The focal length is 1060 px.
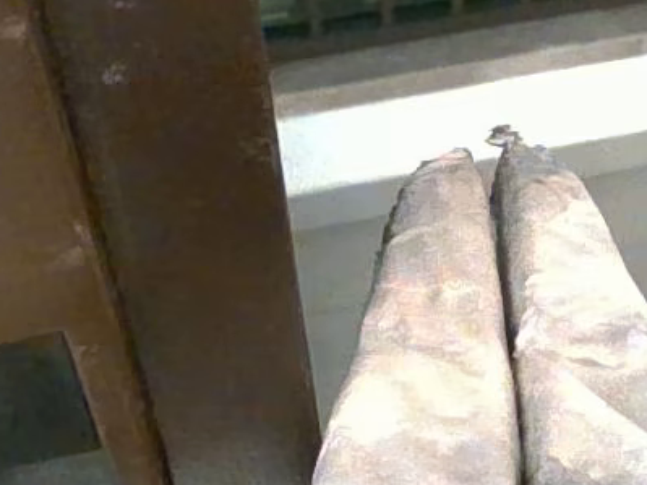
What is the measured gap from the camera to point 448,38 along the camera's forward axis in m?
2.013

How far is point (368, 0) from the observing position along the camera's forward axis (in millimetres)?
2016

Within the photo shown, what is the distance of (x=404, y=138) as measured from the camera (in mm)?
1978

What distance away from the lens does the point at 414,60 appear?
6.414 feet

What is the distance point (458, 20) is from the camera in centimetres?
204.7

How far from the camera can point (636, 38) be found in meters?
1.969
